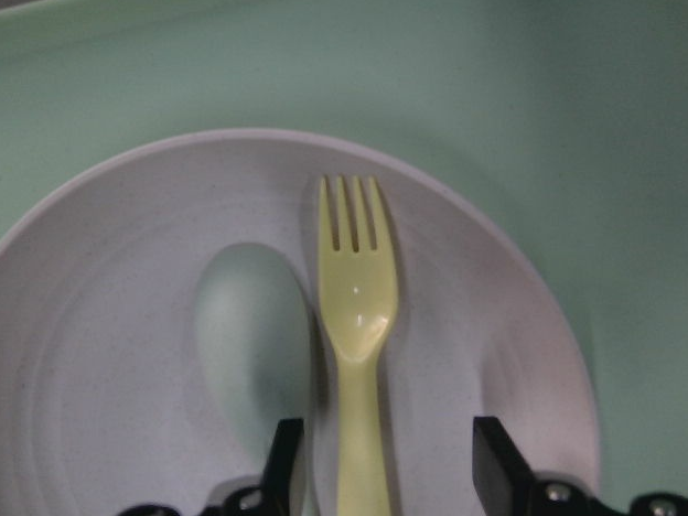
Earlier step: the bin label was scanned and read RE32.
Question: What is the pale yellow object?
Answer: A fork.

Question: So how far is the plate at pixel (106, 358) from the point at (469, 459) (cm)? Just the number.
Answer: 12.5

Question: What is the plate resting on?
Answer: It is resting on a smooth, pale green surface.

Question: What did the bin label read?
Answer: The bin label read RE32.

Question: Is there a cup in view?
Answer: No, there is no cup in view.

